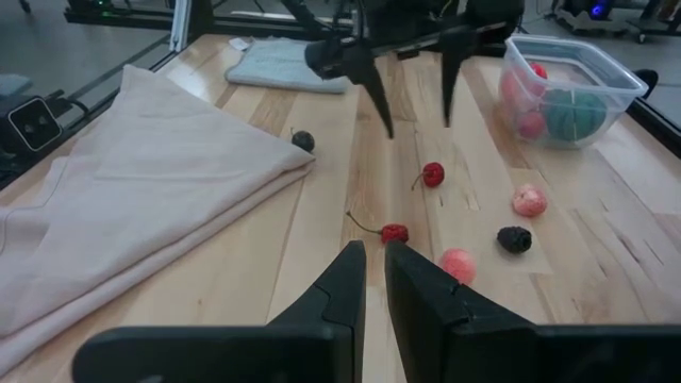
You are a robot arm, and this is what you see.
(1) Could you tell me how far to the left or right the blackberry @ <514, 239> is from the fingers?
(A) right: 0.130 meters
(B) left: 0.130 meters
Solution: A
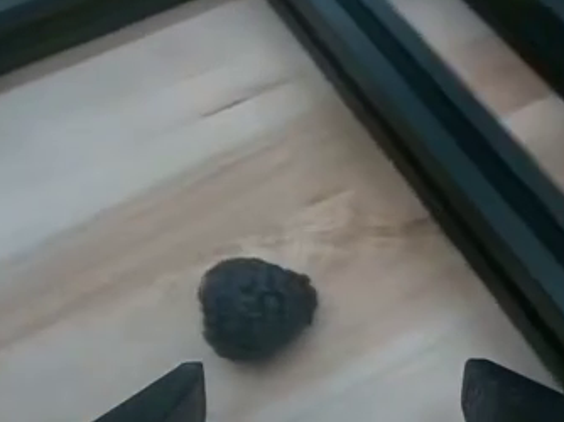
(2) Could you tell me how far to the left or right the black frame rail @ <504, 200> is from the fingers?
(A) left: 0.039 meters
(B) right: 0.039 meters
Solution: B
